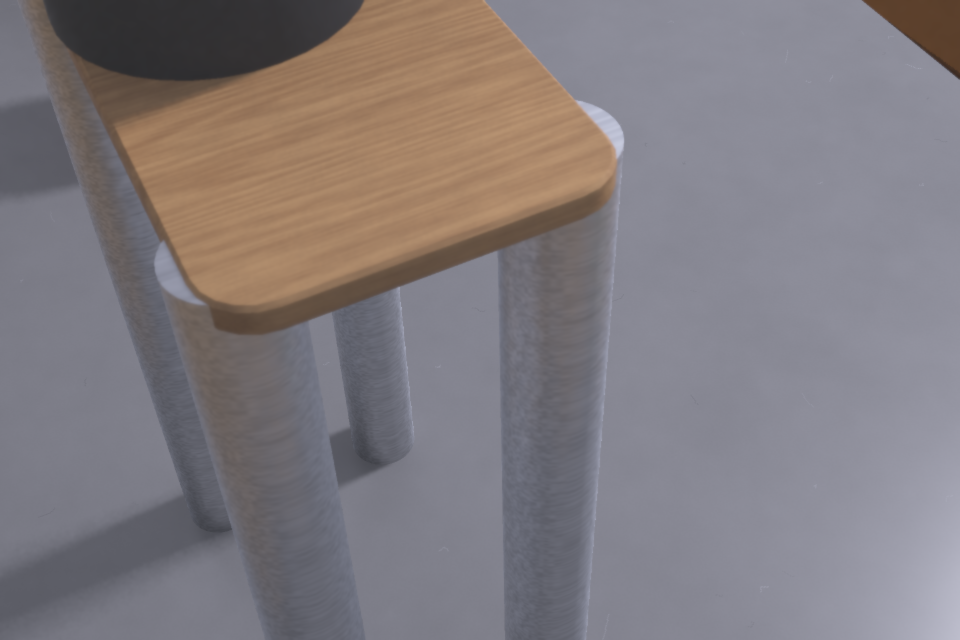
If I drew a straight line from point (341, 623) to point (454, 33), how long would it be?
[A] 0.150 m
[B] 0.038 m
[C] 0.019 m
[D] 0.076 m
[A]
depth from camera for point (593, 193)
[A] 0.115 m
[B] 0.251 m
[B]
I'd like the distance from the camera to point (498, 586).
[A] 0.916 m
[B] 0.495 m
[B]
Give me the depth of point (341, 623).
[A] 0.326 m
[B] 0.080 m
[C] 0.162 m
[A]
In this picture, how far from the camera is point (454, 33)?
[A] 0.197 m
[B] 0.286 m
[B]
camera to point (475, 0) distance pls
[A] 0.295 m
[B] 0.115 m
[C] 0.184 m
[A]
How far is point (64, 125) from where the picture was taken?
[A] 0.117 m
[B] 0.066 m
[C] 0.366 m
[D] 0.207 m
[C]
